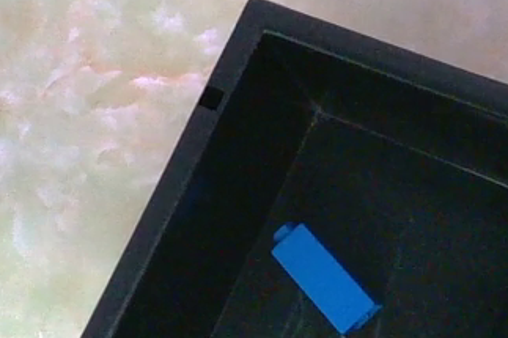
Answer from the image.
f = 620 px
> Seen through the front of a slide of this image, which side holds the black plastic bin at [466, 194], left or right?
Right
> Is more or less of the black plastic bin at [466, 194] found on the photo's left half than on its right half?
Less
